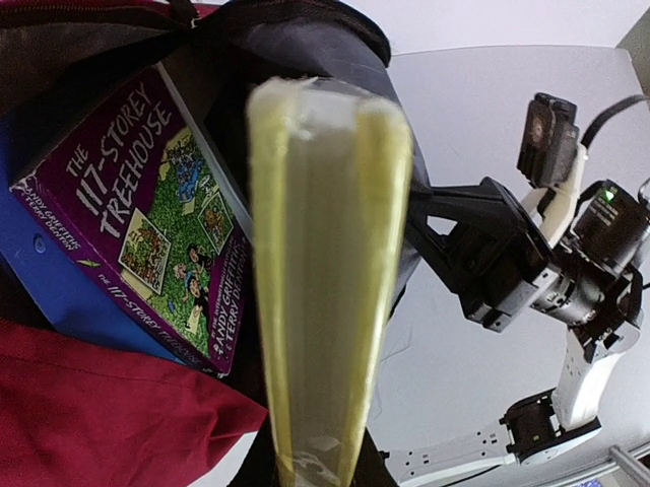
Looking at this photo, is pixel 564,296 farther from the camera than pixel 572,172?
Answer:
yes
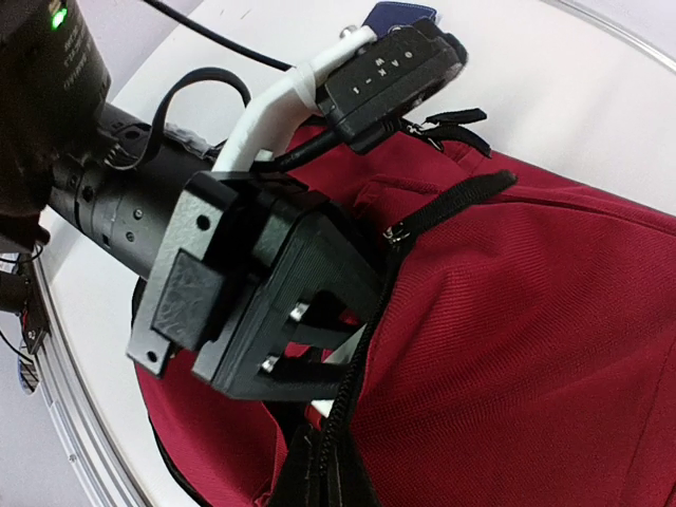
Looking at this photo, is pixel 466,27 farther from the camera than pixel 50,89?
Answer:
yes
